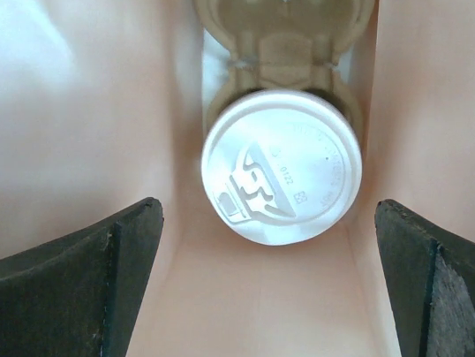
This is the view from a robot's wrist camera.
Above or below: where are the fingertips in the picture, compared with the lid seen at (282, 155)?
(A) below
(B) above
A
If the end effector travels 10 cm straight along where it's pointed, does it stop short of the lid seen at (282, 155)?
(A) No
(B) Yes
A
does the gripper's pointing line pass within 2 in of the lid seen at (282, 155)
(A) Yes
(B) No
A
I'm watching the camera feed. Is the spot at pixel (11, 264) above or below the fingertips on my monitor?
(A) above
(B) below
B
